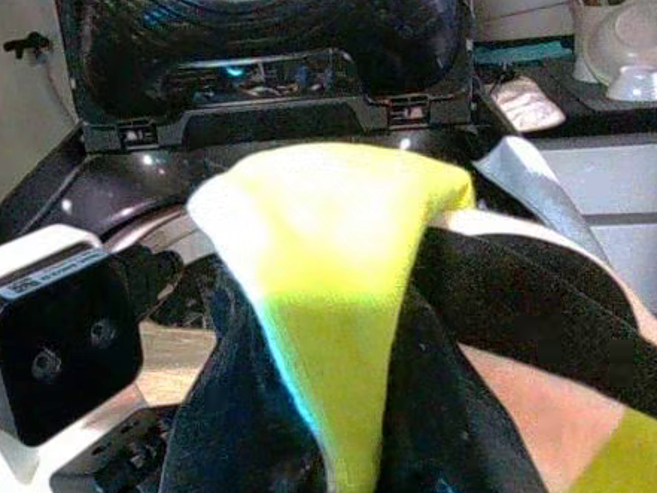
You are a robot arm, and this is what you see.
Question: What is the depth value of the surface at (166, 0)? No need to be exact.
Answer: Roughly 66cm.

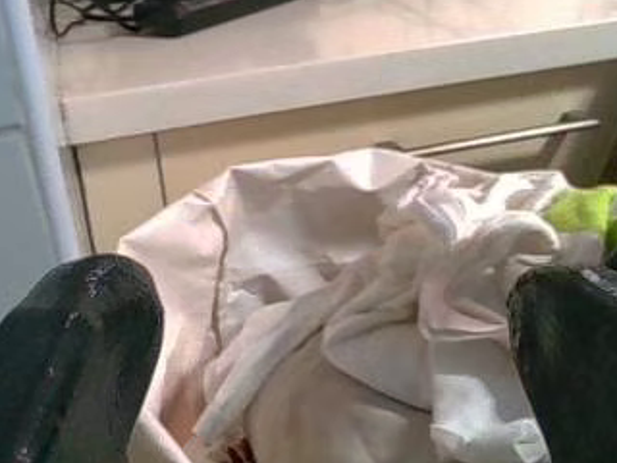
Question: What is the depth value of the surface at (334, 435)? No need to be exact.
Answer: Roughly 33cm.

